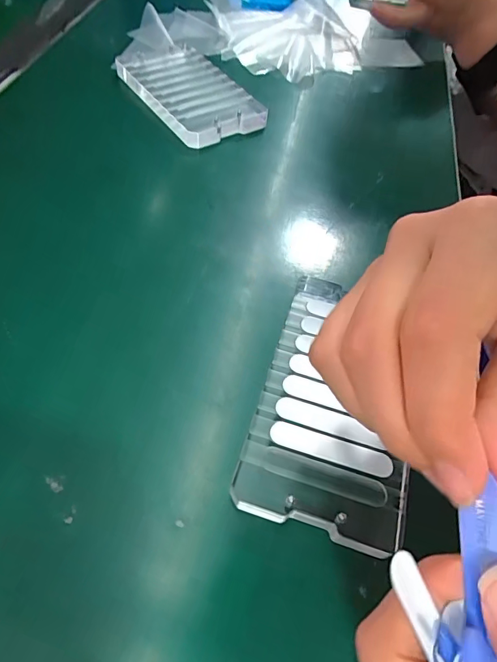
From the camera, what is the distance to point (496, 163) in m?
0.501

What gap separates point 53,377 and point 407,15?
403 mm

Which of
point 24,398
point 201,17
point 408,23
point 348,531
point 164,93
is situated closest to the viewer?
point 348,531

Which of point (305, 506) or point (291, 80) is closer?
point (305, 506)

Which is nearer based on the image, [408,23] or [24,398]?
[24,398]

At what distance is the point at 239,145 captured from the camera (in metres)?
0.324

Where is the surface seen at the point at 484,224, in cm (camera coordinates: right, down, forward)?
(6.2, -2.8, 11.5)

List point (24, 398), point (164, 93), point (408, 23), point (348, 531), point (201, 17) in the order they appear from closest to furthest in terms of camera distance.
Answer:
point (348, 531), point (24, 398), point (164, 93), point (408, 23), point (201, 17)

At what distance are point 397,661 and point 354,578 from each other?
70 millimetres

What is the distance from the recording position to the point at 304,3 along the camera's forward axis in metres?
0.435

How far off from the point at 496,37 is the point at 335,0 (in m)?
0.306

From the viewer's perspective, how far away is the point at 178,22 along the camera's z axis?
42.5 cm

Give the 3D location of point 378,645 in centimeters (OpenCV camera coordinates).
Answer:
(3.1, 7.6, 10.6)

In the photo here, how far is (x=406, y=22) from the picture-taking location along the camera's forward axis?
379mm

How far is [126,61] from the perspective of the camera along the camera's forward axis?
1.157 ft

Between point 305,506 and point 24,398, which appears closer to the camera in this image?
point 305,506

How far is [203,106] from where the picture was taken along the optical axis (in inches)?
12.93

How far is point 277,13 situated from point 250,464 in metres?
0.458

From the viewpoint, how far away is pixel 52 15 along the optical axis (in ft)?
1.360

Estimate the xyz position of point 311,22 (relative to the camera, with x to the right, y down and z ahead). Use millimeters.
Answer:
(62, -302, 431)

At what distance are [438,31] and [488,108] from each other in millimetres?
92

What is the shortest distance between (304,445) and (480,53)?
414mm

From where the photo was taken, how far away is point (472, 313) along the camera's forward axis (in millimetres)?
104
